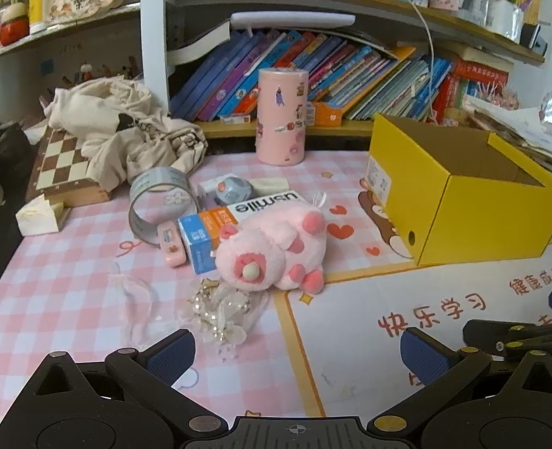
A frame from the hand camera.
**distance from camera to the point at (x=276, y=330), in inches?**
Roughly 10.5in

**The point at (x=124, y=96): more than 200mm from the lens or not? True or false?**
True

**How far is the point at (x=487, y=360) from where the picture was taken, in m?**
Roughly 0.073m

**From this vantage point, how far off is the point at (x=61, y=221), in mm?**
Roughly 395mm

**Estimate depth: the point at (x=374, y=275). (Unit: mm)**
Roughly 327mm

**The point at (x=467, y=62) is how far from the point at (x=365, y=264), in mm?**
Roughly 674mm

